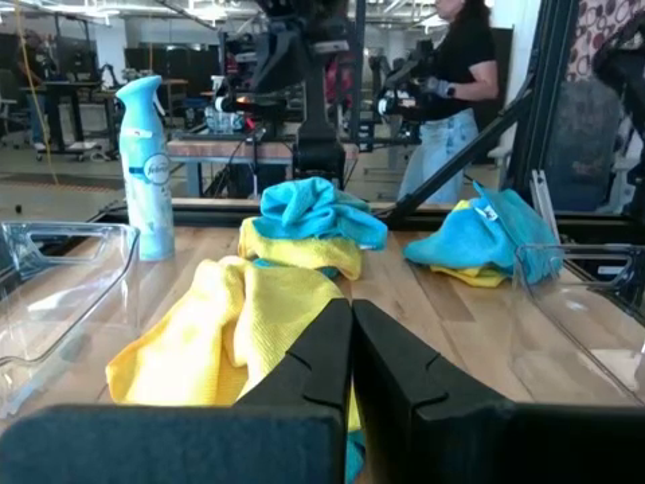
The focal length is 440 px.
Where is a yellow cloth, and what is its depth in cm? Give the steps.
Pixel: (309, 253)
Edge pixels: (240, 236), (360, 261)
Span in pixels = sqrt((360 - 240)^2 + (261 - 236)^2) = 123 px
Physical span ≈ 16.9 cm
Depth = focal length * physical span / span in pixels = 440 * 16.9 / 123 = 60.5 cm
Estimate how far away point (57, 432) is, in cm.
3.5
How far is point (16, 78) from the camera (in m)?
3.957
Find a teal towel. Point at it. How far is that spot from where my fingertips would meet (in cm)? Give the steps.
Where the fingertips would meet: pixel (355, 322), depth ≈ 11.0 cm
Teal towel: pixel (483, 233), depth ≈ 57.1 cm
Ahead = object depth - fingertip depth = 57.1 - 11.0 = 46.1 cm
Right of the fingertips ≈ 21.1 cm
Down from the fingertips ≈ -3.6 cm
Total distance = sqrt(ahead^2 + right^2 + down^2) = sqrt(46.1^2 + 21.1^2 + (-3.6)^2) = 50.8 cm
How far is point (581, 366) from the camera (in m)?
0.401
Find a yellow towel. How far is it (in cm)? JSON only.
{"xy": [480, 276], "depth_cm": 55.9}
